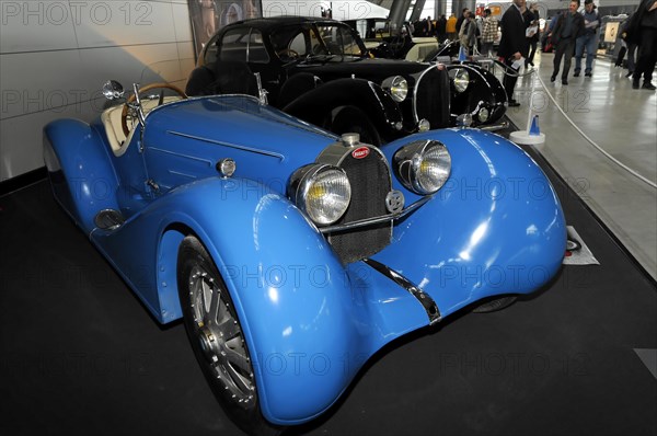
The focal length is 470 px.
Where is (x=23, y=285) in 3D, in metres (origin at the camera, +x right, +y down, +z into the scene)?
(-1.94, 0.43, 2.95)

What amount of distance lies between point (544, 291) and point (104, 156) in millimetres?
3062

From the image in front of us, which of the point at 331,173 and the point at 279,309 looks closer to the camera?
the point at 279,309

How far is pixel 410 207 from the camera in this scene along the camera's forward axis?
6.79 feet

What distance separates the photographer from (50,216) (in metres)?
4.05

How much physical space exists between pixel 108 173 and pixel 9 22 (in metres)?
2.67

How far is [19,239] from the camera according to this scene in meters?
3.60

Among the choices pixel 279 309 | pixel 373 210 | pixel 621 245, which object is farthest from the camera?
pixel 621 245

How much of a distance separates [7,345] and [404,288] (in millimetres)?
2042

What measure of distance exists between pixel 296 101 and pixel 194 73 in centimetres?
232

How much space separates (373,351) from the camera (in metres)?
1.65

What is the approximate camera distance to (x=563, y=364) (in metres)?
2.14

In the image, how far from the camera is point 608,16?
1438cm

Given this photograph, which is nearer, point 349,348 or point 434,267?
point 349,348

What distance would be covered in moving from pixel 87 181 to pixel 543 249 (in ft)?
9.43

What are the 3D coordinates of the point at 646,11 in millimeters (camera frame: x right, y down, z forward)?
(5429, -3523, 7938)

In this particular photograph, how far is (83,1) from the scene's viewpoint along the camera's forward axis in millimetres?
5625

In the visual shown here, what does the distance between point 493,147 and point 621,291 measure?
4.10 ft

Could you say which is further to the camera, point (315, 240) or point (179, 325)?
point (179, 325)

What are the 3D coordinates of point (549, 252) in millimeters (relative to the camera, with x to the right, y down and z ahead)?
(954, 149, 2012)

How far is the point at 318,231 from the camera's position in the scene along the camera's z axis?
5.26ft

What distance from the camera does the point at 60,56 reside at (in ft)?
17.5

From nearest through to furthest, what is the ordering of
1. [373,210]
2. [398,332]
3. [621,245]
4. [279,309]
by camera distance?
[279,309], [398,332], [373,210], [621,245]
